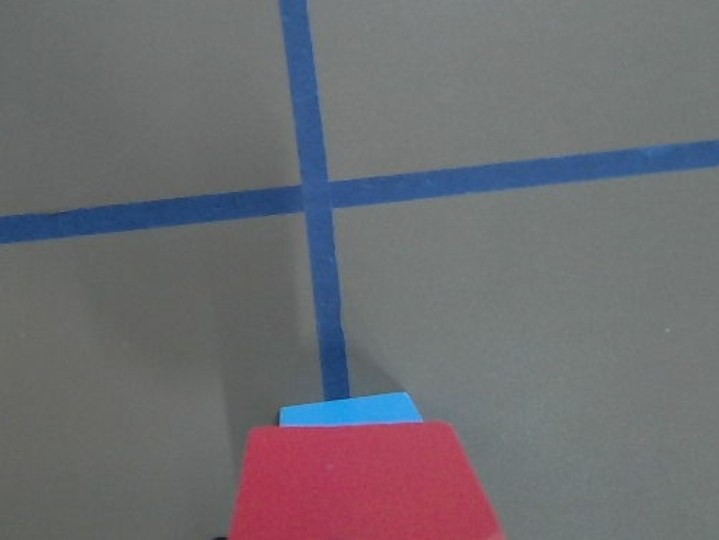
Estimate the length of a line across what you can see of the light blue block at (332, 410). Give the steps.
Real span ≈ 5.0 cm
Endpoints: (279, 413), (415, 406)
Span in pixels = sqrt((415 - 279)^2 + (413 - 406)^2) = 136 px
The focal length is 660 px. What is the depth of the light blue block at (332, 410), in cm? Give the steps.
Distance from the camera = focal length * real span / span in pixels = 660 * 5.0 / 136 = 24.3 cm
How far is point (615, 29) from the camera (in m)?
0.247
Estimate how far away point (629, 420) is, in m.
0.256
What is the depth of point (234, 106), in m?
0.244
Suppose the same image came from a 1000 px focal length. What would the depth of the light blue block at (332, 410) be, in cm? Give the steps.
Distance from the camera = focal length * real span / span in pixels = 1000 * 5.0 / 136 = 36.8 cm
